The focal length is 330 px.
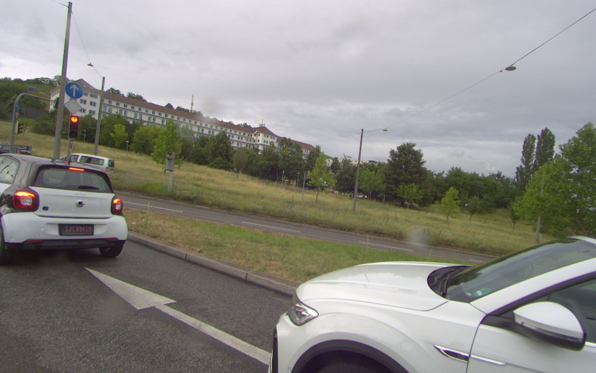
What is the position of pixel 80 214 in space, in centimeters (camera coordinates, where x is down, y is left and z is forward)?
(41, 328, 509)

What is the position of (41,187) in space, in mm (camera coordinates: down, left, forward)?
(19, 3629, 4803)

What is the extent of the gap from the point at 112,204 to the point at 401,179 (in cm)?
7270

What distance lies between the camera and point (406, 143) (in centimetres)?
7726

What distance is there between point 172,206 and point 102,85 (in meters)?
29.9

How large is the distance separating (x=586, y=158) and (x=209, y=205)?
28.1 m

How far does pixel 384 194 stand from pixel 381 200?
1.52m

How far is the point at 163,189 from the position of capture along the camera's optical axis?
846 inches

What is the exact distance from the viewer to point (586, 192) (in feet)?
80.8

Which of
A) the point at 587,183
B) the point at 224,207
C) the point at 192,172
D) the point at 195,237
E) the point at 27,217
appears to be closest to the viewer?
the point at 27,217

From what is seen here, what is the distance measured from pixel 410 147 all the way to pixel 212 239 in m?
72.8

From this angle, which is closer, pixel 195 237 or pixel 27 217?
pixel 27 217

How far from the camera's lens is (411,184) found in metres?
69.8

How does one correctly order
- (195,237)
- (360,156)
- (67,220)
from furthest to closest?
(360,156)
(195,237)
(67,220)

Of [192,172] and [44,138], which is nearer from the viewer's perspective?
[192,172]

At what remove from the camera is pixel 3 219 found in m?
4.55

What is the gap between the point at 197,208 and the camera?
2007cm

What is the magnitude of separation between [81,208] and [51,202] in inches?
14.9

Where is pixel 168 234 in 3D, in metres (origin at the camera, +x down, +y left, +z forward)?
(1.14, 3.23, 8.35)

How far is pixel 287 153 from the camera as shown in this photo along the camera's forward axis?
7988cm

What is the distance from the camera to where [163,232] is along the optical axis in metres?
8.55

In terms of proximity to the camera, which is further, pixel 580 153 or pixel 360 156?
pixel 360 156

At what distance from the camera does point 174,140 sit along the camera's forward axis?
44.3m
